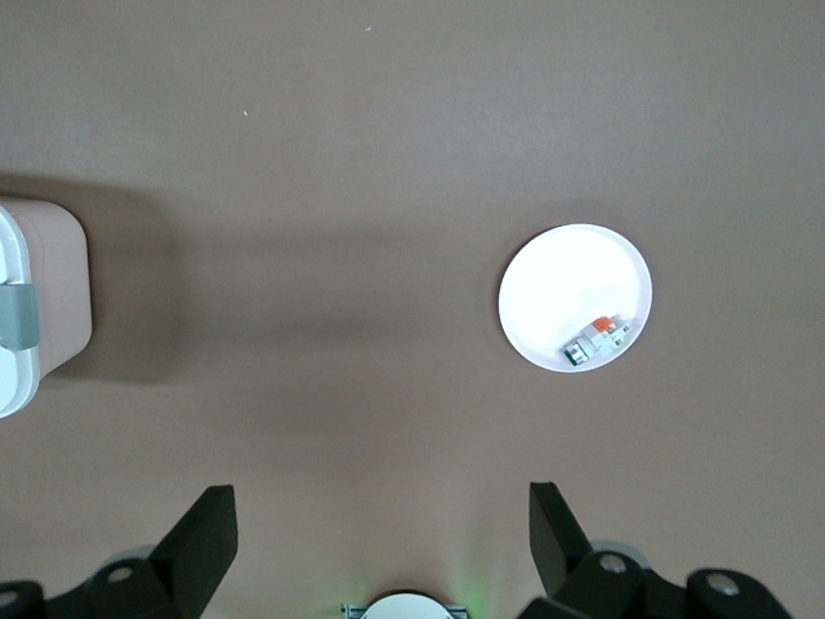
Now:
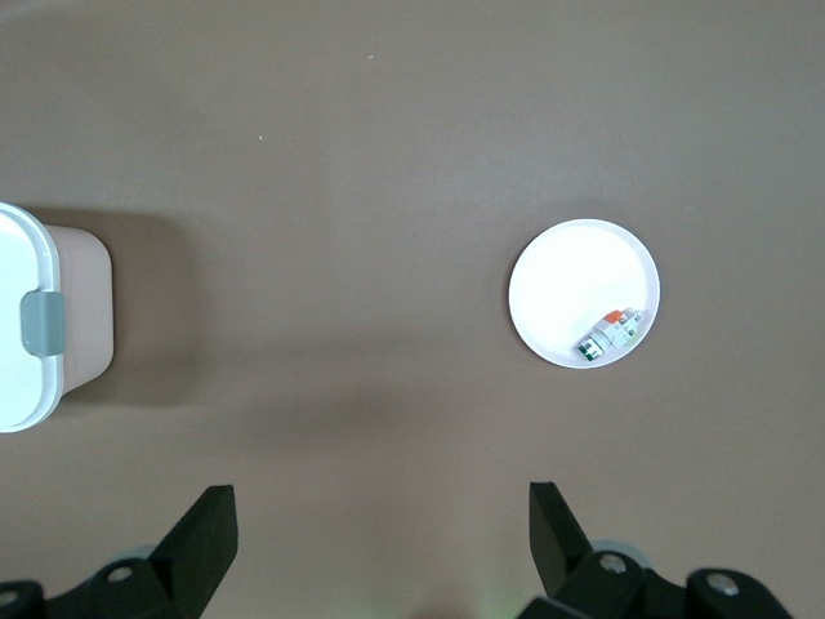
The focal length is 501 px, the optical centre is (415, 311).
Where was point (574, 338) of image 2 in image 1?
[560, 340]
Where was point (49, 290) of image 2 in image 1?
[19, 282]
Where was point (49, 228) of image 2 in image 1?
[15, 211]
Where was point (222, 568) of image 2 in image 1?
on the gripper
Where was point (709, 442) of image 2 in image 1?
[680, 445]
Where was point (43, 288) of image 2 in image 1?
[12, 280]
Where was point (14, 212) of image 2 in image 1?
out of view
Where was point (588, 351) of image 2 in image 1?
[573, 356]
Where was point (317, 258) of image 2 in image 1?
[304, 246]
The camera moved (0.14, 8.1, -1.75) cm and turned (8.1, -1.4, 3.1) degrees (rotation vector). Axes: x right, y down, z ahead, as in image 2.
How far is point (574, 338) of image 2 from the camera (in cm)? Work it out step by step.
Same point in image 1: (560, 340)
Lens distortion: small
Without the rotation = (560, 340) rotated by (-8.1, 1.4, -3.1) degrees = (579, 404)
Parallax in y = 404 - 338 = 66 px
Pixels from centre = 404 - 311 = 93 px
Depth = (focal length * move down - pixels from centre * move ahead) / parallax = (501 * 8.1 - 93 * (-1.75)) / 66 = (4058.1 - (-162.75)) / 66 = 4220.85 / 66 = 64.0 cm
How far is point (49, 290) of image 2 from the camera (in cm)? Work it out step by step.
Same point in image 1: (19, 282)
Lens distortion: small
Without the rotation = (19, 282) rotated by (-8.1, 1.4, -3.1) degrees = (38, 374)
Parallax in y = 374 - 290 = 84 px
Pixels from centre = 374 - 311 = 63 px
Depth = (focal length * move down - pixels from centre * move ahead) / parallax = (501 * 8.1 - 63 * (-1.75)) / 84 = (4058.1 - (-110.25)) / 84 = 4168.35 / 84 = 49.6 cm
